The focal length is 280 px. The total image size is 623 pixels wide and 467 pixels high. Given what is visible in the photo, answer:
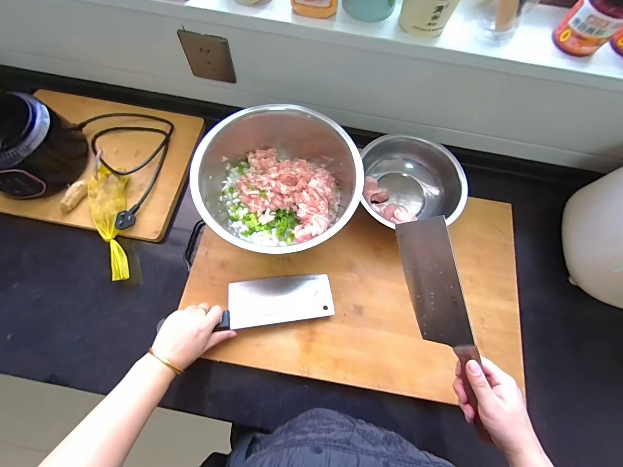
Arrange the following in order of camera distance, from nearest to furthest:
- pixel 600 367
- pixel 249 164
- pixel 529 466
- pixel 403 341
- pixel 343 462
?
pixel 343 462, pixel 529 466, pixel 403 341, pixel 249 164, pixel 600 367

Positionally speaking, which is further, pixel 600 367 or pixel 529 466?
pixel 600 367

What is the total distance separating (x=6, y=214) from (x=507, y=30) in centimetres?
93.6

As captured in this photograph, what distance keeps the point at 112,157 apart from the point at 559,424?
4.724 feet

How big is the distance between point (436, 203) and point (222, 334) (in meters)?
0.45

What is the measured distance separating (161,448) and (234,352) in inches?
12.70

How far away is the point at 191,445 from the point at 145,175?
58.9cm

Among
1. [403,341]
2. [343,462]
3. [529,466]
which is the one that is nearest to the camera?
[343,462]

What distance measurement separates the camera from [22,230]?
0.54 metres

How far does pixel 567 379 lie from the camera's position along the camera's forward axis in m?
0.84

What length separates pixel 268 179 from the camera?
50.4 centimetres

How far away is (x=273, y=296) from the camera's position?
0.49 meters

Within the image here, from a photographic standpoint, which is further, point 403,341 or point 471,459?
point 471,459

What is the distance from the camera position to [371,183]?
1.799 ft

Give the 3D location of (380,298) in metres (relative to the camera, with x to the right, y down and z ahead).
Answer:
(0.126, 0.118, 0.504)

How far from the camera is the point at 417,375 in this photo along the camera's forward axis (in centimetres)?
46.1

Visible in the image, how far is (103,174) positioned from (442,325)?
0.64 metres

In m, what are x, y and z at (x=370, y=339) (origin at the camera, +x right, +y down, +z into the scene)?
(0.102, 0.183, 0.479)

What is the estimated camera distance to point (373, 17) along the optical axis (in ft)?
1.40

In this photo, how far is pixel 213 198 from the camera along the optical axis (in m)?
0.48

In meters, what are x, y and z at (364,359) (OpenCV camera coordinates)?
(0.090, 0.213, 0.466)

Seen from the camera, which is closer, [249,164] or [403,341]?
[403,341]

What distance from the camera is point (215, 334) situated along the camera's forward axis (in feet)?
1.41
